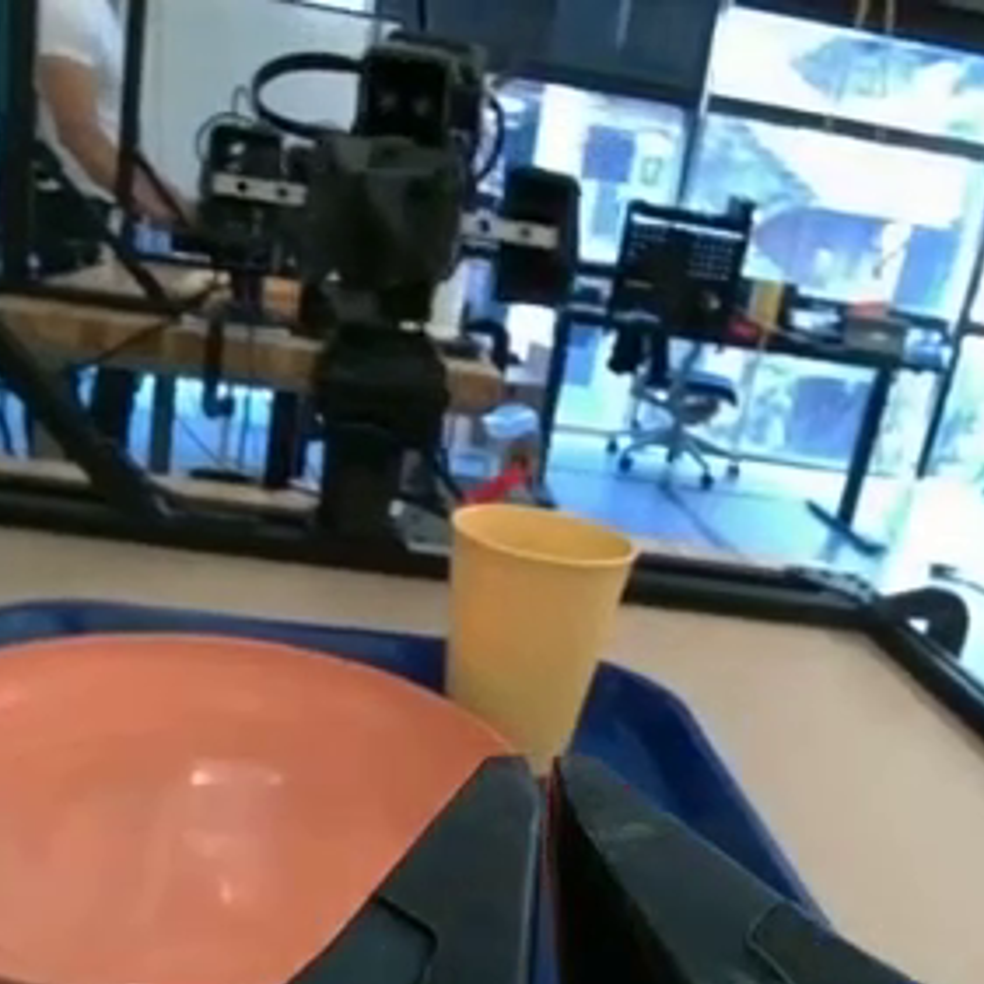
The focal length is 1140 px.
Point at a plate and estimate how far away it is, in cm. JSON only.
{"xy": [106, 817], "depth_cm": 43.4}
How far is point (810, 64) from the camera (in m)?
4.790
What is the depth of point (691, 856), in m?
0.081
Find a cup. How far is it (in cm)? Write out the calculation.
Location: (544, 565)
Endpoints: (451, 609), (598, 658)
Apparent span = sqrt((598 - 451)^2 + (658 - 609)^2) = 155 px
True span ≈ 6.8 cm
Depth = focal length * true span / apparent span = 1140 * 6.8 / 155 = 50.0 cm
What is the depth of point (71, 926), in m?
0.370
